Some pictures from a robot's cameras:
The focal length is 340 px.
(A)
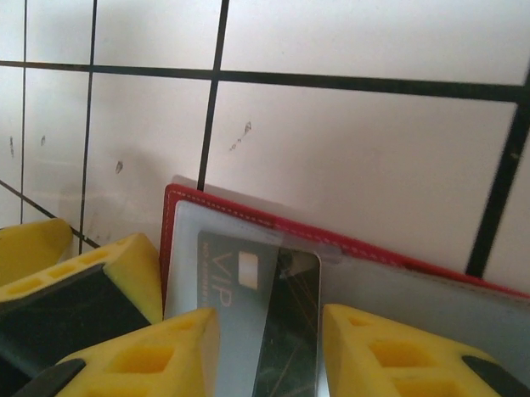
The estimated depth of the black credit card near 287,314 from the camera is 11.0 cm.
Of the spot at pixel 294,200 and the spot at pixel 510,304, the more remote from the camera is the spot at pixel 294,200.
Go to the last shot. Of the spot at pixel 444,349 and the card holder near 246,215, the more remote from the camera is the card holder near 246,215.
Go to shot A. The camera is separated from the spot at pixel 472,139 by 8.2 cm.
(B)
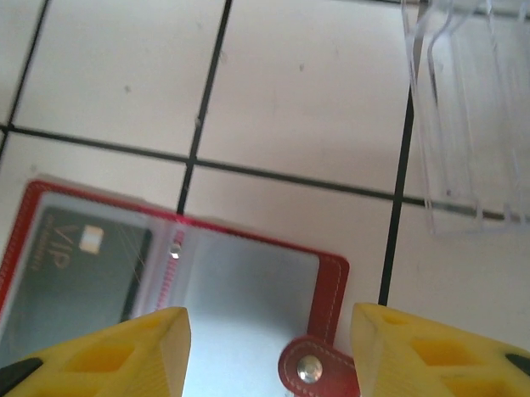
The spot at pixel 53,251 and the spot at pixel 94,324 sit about 4.1 cm from each other.
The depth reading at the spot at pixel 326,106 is 16.4 cm.
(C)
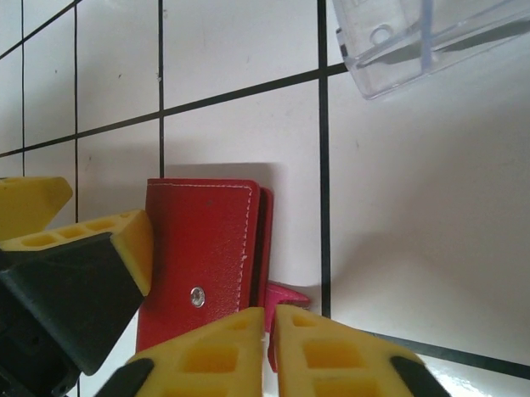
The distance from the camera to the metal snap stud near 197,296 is 14.5 cm.
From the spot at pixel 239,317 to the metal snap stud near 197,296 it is 6.9 cm.
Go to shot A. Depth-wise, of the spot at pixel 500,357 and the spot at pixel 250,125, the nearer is the spot at pixel 500,357.
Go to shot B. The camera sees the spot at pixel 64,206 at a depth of 16.4 cm.
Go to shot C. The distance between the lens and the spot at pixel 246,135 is 15.4 cm.
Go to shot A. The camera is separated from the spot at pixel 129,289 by 12.1 cm.
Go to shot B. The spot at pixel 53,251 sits 16.0 cm from the camera.
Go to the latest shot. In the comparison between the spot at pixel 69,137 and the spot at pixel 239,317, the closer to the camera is the spot at pixel 239,317.
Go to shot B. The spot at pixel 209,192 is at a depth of 16.1 cm.
